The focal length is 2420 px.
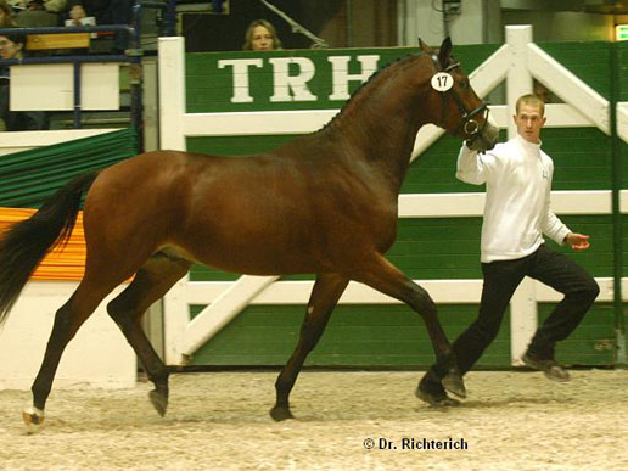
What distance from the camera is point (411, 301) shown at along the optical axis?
12.9 m

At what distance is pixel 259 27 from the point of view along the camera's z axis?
16.6 m

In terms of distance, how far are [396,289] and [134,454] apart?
1.99 m

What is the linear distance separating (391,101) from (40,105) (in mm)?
3435

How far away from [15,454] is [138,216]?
66.1 inches

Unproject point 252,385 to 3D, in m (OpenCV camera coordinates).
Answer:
(-0.40, 0.97, 15.65)

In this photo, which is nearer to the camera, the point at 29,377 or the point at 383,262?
the point at 383,262

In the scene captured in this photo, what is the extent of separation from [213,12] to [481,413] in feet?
26.1

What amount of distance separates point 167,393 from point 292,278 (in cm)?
258

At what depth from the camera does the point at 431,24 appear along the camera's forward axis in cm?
2141

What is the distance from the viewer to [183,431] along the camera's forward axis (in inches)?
500

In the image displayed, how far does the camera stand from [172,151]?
43.9ft

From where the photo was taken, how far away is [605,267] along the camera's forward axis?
51.2ft

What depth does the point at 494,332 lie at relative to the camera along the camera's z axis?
44.9ft

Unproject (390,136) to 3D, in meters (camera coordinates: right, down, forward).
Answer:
(0.42, -0.54, 13.32)

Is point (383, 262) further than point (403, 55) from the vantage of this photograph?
No

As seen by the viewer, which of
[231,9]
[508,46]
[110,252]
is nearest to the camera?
[110,252]

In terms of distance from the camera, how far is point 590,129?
50.9ft

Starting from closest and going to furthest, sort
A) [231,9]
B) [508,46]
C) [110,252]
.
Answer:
[110,252]
[508,46]
[231,9]

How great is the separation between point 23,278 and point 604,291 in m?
4.09

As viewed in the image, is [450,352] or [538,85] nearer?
[450,352]

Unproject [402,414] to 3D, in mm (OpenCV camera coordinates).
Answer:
(489, 992, 13410)

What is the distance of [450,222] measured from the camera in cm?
1568
